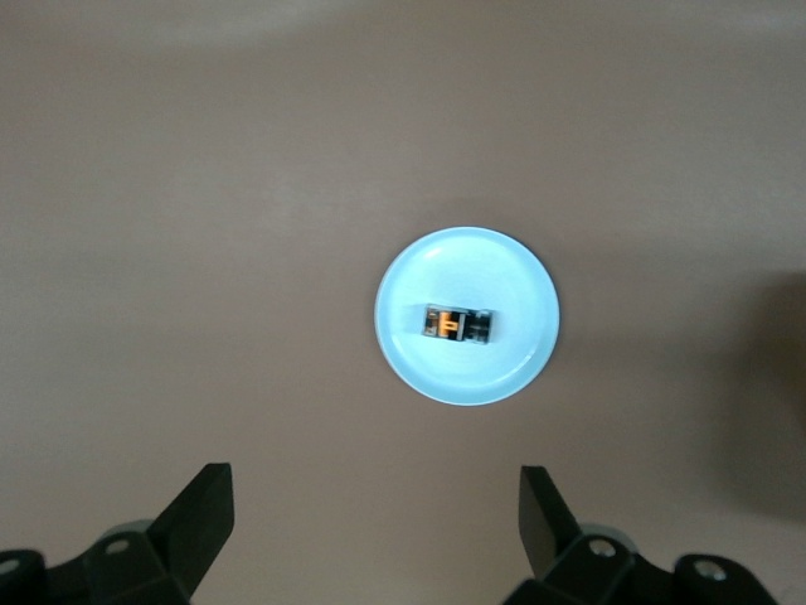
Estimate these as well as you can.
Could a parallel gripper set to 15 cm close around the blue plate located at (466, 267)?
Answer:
No
